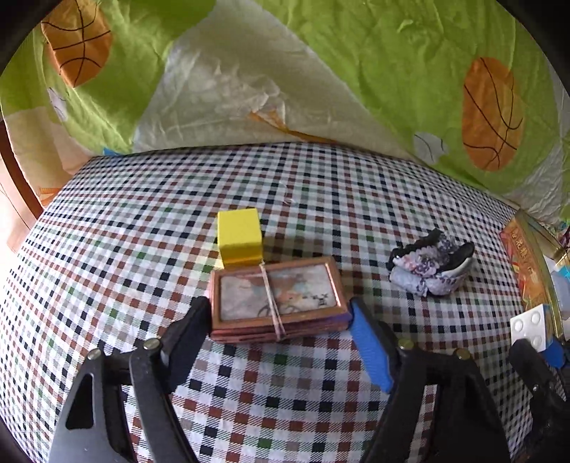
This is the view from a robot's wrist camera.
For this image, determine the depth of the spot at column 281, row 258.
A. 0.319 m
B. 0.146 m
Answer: B
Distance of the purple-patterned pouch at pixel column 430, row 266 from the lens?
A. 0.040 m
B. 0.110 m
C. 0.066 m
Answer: B
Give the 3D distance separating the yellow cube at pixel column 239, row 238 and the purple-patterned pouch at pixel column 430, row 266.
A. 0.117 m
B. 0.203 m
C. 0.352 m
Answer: A
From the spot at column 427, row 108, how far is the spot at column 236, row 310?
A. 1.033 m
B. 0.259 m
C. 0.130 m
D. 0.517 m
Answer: B
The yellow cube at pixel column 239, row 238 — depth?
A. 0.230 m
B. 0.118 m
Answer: B
